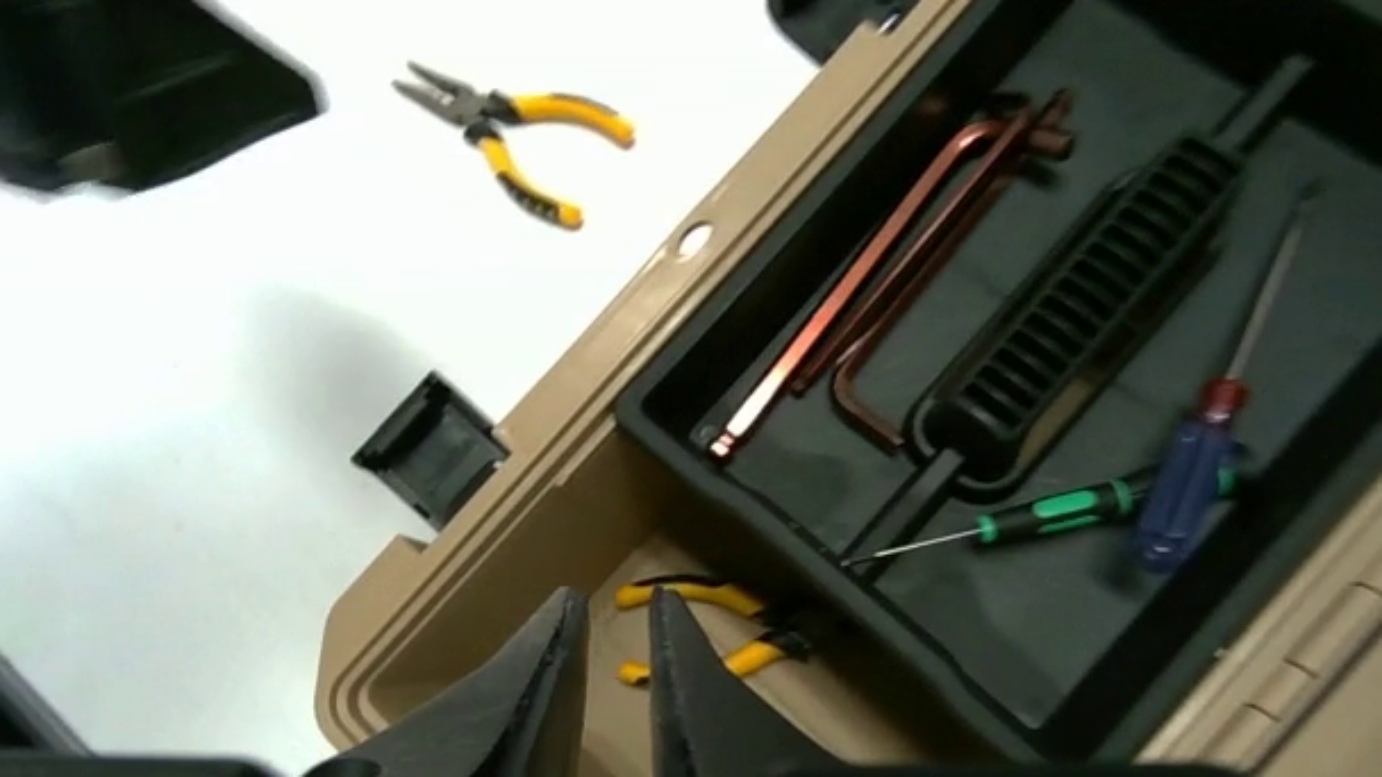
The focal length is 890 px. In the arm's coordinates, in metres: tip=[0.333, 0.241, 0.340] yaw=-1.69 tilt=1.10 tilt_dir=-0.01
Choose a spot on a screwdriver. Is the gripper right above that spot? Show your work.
Screwdriver: at (1171, 519)
Spot straight below the gripper: (766, 668)
Error right in the picture ≈ 0.146 m
Error up in the picture ≈ 0.044 m
Picture right, in the arm's axes = (cos(yaw), sin(yaw)) = (cos(-1.69), sin(-1.69)) = (-0.119, -0.993)
Picture up, in the arm's axes = (-sin(yaw), cos(yaw)) = (0.993, -0.119)
Move = error right * picture right + error up * picture up = 0.146 * (-0.119, -0.993) + 0.044 * (0.993, -0.119) = (0.026, -0.150) m
New position = tip + move = (0.333, 0.241) + (0.026, -0.150) = (0.359, 0.091) m
Distance to move = sqrt(0.026^2 + (-0.150)^2) = 0.152 m
Lined up (within 0.02 m)? 0.152 >= 0.02, so no
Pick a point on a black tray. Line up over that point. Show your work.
Black tray: at (1060, 648)
Spot straight below the gripper: (766, 668)
Error right in the picture ≈ 0.115 m
Error up in the picture ≈ 0.003 m
Picture right, in the arm's axes = (cos(yaw), sin(yaw)) = (cos(-1.69), sin(-1.69)) = (-0.119, -0.993)
Picture up, in the arm's axes = (-sin(yaw), cos(yaw)) = (0.993, -0.119)
Move = error right * picture right + error up * picture up = 0.115 * (-0.119, -0.993) + 0.003 * (0.993, -0.119) = (-0.011, -0.115) m
New position = tip + move = (0.333, 0.241) + (-0.011, -0.115) = (0.322, 0.126) m
Distance to move = sqrt((-0.011)^2 + (-0.115)^2) = 0.116 m
Lined up before the move (within 0.02 m)? 0.116 >= 0.02, so no
